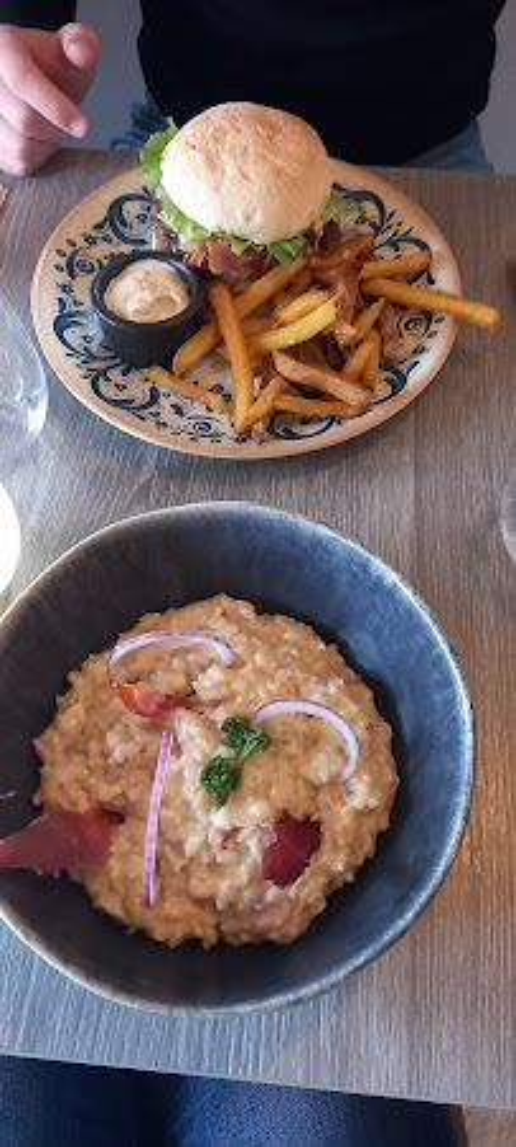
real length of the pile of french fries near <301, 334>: 21.5 cm
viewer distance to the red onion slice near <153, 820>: 70.2 cm
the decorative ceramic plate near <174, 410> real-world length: 27.2 cm
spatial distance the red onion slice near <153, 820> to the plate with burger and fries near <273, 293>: 39.6 cm
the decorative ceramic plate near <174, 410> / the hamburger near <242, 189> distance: 15.0 cm
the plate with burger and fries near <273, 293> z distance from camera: 94.8 cm
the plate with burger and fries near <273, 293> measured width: 29.8 cm
